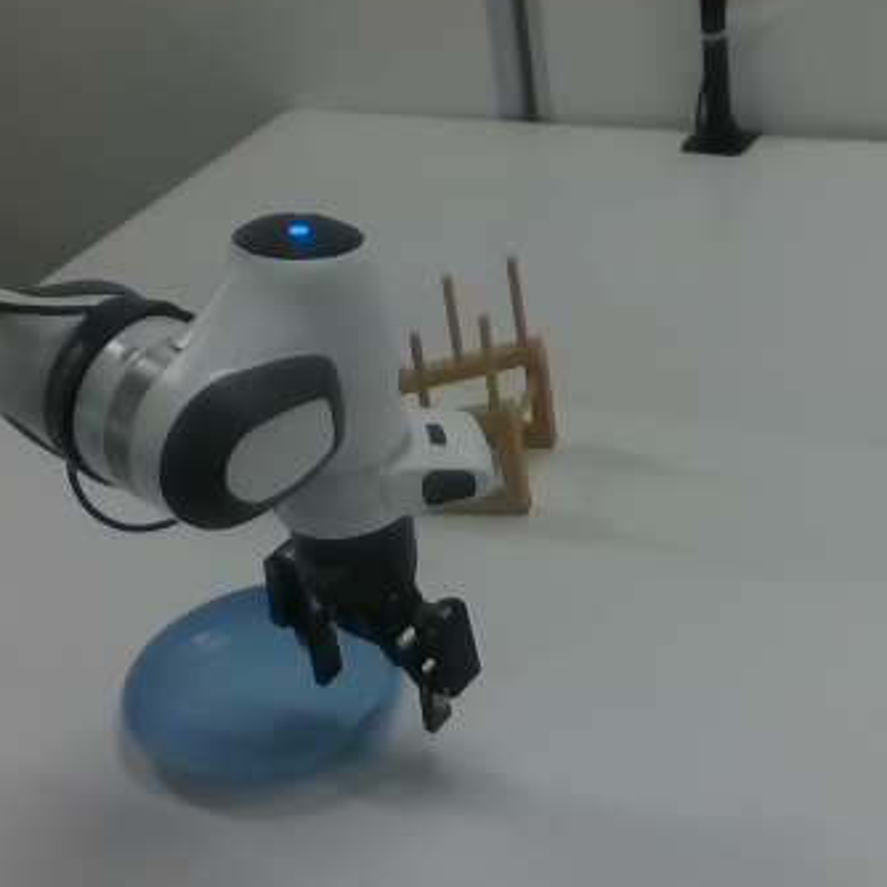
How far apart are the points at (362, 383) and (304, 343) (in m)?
0.05
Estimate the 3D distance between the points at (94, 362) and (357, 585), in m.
0.21
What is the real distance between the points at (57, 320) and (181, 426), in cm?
11.2
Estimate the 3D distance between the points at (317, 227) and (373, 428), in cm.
11.6
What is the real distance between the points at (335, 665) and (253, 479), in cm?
28.9
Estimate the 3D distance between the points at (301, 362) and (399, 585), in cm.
18.8
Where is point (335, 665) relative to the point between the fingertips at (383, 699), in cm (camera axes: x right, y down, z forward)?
-3.3, -2.0, 2.1
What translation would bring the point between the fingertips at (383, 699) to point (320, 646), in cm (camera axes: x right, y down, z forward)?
-4.2, -3.5, 0.0
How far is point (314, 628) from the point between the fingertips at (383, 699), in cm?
7.3
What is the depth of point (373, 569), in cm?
94.3
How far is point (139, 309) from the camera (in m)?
0.86
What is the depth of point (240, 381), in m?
0.80
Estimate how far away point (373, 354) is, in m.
0.86
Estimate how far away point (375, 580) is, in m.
0.95
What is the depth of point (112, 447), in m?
0.82
